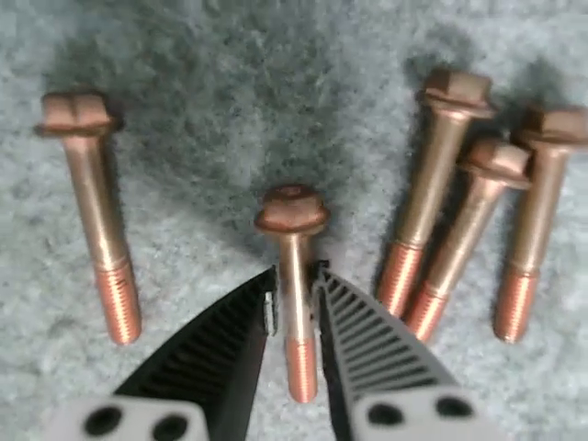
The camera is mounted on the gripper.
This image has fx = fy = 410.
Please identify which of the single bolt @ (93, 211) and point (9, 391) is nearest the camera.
the single bolt @ (93, 211)

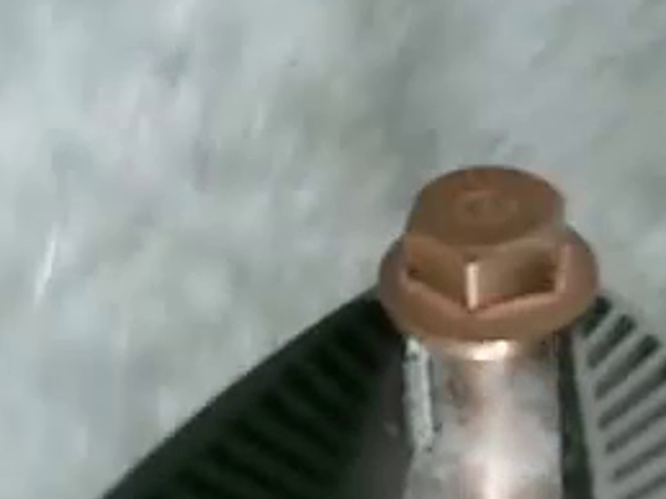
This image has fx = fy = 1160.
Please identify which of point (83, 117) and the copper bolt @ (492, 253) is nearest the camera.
the copper bolt @ (492, 253)

